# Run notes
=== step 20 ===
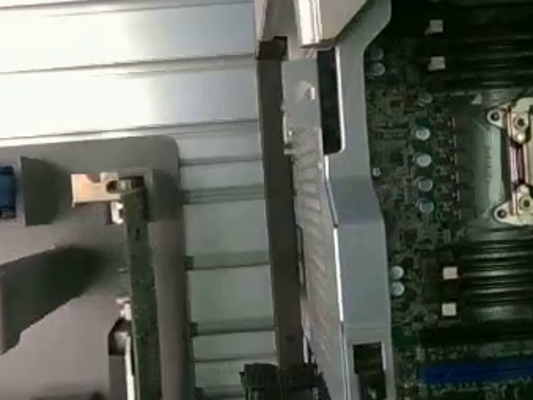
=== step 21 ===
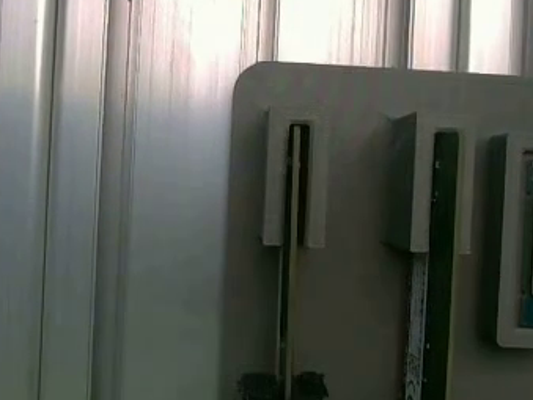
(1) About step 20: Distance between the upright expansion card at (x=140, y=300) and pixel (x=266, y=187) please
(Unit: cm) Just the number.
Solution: 9.9
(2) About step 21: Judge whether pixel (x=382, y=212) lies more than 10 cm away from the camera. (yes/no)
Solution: yes
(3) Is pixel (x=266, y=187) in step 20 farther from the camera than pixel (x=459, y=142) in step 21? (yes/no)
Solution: yes
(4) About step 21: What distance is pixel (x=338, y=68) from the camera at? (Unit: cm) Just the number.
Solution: 17.3
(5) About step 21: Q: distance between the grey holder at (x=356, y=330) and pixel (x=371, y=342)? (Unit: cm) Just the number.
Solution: 0.6
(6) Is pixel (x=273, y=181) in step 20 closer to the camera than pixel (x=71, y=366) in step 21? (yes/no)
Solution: no
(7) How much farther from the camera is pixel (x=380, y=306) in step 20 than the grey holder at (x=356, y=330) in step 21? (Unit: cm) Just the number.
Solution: 3.4
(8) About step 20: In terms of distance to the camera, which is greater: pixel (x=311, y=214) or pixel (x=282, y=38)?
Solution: pixel (x=282, y=38)
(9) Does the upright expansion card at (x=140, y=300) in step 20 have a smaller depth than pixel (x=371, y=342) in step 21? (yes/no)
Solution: no
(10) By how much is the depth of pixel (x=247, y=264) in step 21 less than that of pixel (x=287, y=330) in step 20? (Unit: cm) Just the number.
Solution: 18.8
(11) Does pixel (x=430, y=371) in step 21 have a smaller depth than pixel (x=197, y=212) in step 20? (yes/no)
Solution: yes
